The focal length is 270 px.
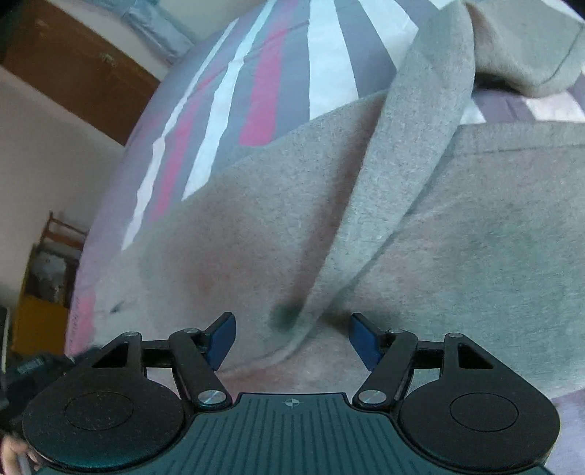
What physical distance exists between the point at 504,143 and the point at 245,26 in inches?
34.16

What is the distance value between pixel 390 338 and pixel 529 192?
13.2 centimetres

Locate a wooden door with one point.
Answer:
(73, 69)

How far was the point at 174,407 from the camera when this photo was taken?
49 millimetres

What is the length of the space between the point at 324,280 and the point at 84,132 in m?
2.429

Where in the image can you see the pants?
(255, 227)

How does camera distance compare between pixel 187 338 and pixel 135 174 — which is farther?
pixel 135 174

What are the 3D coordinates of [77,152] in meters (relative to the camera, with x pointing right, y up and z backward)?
(-1.728, 0.767, -1.486)

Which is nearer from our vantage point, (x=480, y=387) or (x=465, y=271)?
(x=480, y=387)

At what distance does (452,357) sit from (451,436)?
35 mm

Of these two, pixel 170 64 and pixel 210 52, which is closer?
pixel 210 52

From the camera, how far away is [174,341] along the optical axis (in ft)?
0.278

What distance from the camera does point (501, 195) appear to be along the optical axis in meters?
0.122

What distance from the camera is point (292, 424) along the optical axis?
49mm

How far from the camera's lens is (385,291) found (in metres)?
0.143

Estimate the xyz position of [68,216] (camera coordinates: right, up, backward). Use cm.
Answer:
(-167.5, 25.1, -143.6)

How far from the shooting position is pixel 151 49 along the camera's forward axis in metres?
1.157

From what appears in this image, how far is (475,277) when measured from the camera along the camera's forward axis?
4.75 inches

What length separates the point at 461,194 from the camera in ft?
0.439
